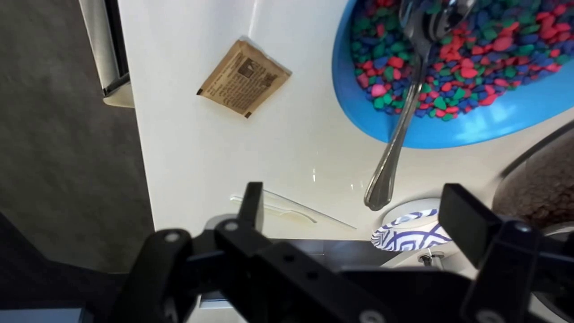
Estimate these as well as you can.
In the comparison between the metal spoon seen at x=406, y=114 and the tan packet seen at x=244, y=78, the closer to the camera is the metal spoon.
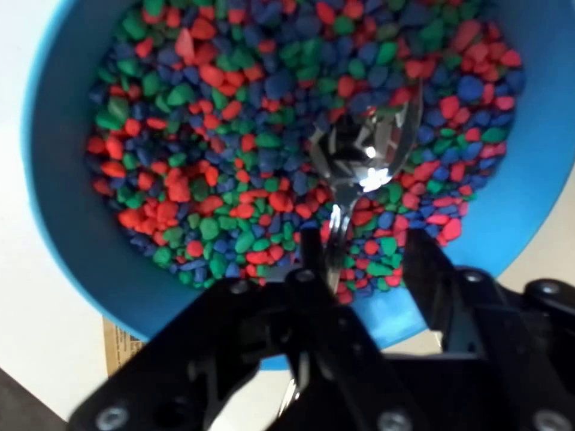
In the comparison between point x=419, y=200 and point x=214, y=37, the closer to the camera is point x=214, y=37.
